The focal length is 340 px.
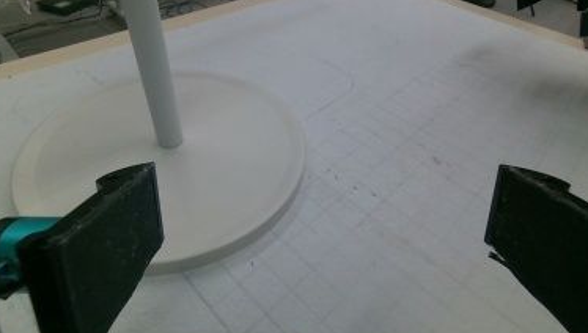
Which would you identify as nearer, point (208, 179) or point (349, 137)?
point (208, 179)

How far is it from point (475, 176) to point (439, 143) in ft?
0.140

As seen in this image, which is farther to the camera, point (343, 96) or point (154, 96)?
point (343, 96)

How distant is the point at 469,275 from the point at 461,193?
2.78 inches

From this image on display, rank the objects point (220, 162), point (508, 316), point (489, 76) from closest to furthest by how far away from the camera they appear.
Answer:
point (508, 316)
point (220, 162)
point (489, 76)

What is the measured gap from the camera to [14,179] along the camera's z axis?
8.58 inches

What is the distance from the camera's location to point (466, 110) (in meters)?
0.346

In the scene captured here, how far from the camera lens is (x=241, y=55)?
1.257 ft

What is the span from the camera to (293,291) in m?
0.196

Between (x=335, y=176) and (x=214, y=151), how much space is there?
9.4cm

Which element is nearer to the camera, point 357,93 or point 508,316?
point 508,316

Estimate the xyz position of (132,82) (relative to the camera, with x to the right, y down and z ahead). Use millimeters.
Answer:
(-148, -77, 306)

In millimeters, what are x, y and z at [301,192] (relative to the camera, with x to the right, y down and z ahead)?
(5, 19, 249)

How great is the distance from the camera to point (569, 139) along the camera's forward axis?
0.329 metres

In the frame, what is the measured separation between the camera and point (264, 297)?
19.2 cm

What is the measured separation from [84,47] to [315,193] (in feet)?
1.059

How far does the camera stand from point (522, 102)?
0.368 meters

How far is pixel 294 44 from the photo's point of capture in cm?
41.4

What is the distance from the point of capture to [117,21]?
178.7cm

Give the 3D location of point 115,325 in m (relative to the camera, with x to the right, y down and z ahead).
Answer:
(-0.091, 0.082, 0.173)

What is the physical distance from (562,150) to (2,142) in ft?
1.561

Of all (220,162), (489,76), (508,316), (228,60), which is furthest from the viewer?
(489,76)

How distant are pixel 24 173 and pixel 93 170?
0.043 metres
